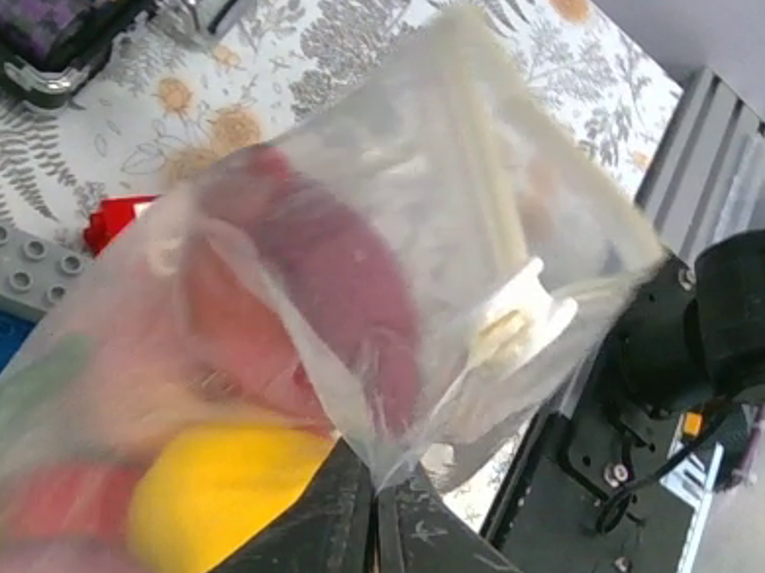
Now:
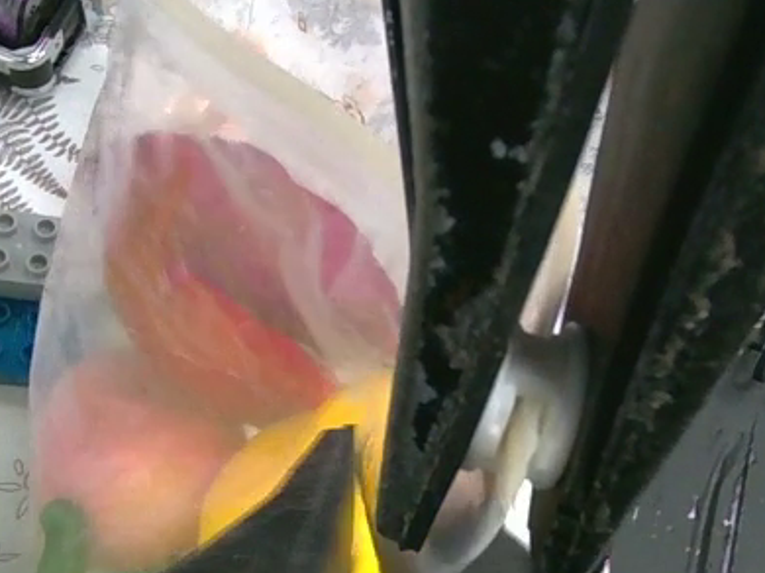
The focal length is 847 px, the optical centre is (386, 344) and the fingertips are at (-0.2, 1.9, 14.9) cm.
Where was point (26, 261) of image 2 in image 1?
[9, 276]
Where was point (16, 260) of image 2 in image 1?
[0, 271]
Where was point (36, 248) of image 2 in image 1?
[22, 266]
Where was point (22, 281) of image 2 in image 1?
[1, 293]
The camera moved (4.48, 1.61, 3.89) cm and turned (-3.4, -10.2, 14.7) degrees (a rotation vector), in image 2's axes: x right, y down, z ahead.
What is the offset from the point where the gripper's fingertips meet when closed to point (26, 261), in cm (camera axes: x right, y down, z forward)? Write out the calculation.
In image 1: (9, 276)
Lens distortion: small
With the camera's turn undone = (9, 276) rotated by (3.4, 10.2, -14.7) degrees = (165, 305)
Disparity in x = 165 - 26 = 139 px
Pixels from centre = 165 - 386 = -221 px
Depth = (focal length · move right - pixels from centre · move ahead) / disparity = (847 · 4.48 - (-221) · 3.89) / 139 = (3794.56 - (-859.69)) / 139 = 4654.25 / 139 = 33.5 cm
Right of the camera ≈ -14.4 cm
Down from the camera ≈ -3.3 cm
From the fingertips = (right, down, depth) - fingertips = (-14.4, -3.3, 33.5) - (-0.2, 1.9, 14.9) = (-14.2, -5.2, 18.6) cm
If I closed now, would that point be between the fingertips? no
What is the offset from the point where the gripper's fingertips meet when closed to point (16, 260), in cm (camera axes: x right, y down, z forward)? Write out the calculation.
In image 1: (0, 271)
Lens distortion: small
With the camera's turn undone = (0, 271) rotated by (3.4, 10.2, -14.7) degrees = (156, 303)
Disparity in x = 156 - 16 = 140 px
Pixels from centre = 156 - 386 = -230 px
Depth = (focal length · move right - pixels from centre · move ahead) / disparity = (847 · 4.48 - (-230) · 3.89) / 140 = (3794.56 - (-894.7)) / 140 = 4689.26 / 140 = 33.5 cm
Right of the camera = (x - centre x) · depth / focal length = (16 - 386) · 33.5 / 847 = -14.6 cm
Down from the camera = (y - centre y) · depth / focal length = (260 - 344) · 33.5 / 847 = -3.3 cm
From the fingertips = (right, down, depth) - fingertips = (-14.6, -3.3, 33.5) - (-0.2, 1.9, 14.9) = (-14.4, -5.2, 18.6) cm
If I closed now, would that point be between the fingertips? no
